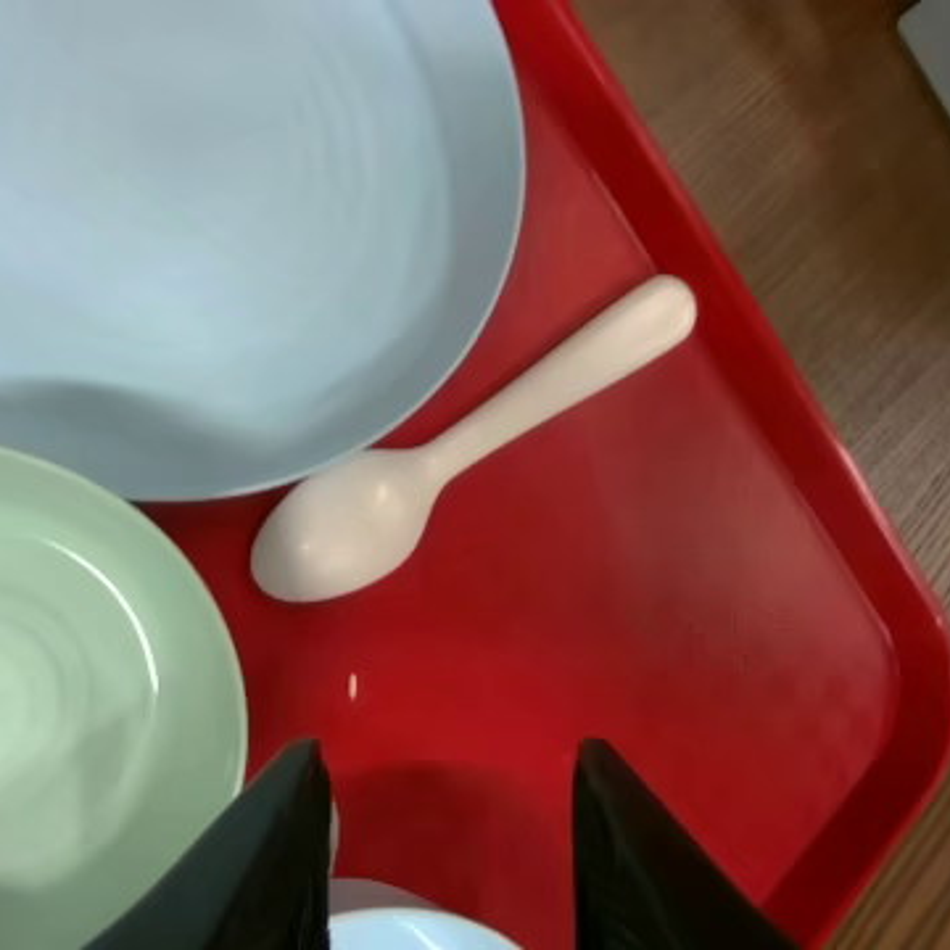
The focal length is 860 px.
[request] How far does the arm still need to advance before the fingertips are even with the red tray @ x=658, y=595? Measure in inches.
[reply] 6.1
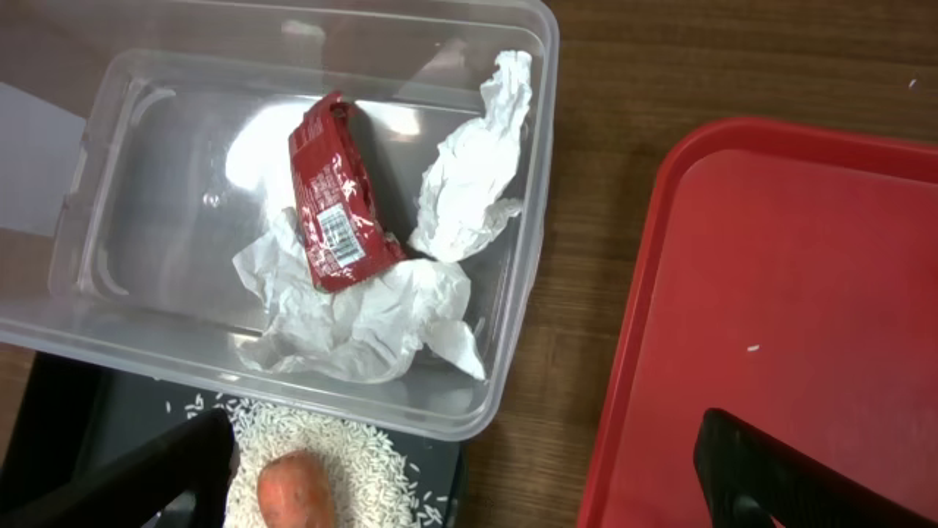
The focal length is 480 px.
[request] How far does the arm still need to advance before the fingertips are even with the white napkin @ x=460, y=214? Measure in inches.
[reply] 6.7
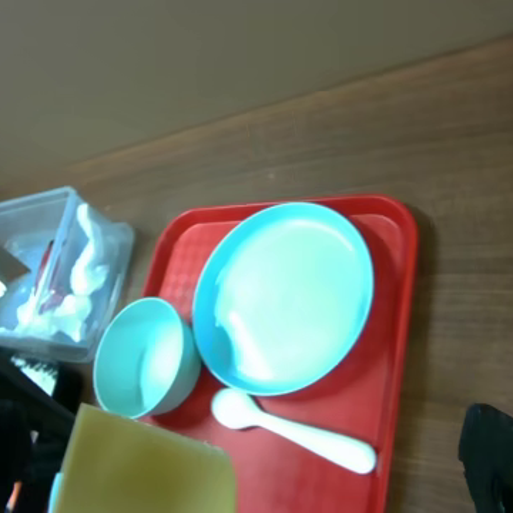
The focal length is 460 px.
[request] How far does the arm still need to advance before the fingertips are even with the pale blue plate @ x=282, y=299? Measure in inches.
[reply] 12.2
